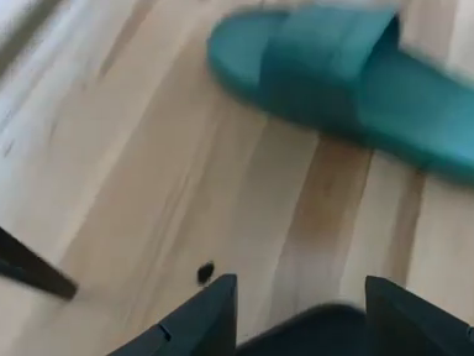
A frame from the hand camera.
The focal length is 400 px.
Given the gripper's current pointing direction, how far ahead of the fingertips is the teal slide near (310, 61)? Round it. approximately 21cm
Must the jaws be moved left so they line up with the teal slide near (310, 61)? no
